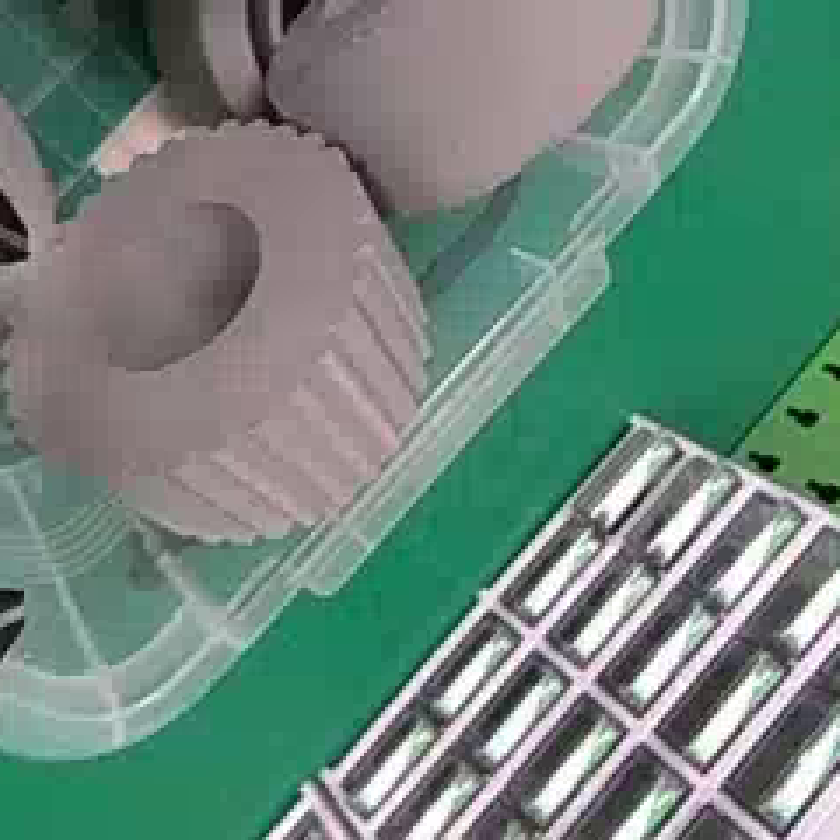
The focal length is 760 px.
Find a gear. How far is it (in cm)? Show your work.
Location: (218, 348)
Endpoints: (120, 495), (350, 173)
Size in pixels = sqrt((350 - 120)^2 + (495 - 173)^2) = 396 px
Real size: about 9.3 cm
Depth = focal length * real size / size in pixels = 760 * 9.3 / 396 = 17.8 cm
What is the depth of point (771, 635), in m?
0.408
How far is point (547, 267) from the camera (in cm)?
21.1
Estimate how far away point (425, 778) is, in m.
0.466
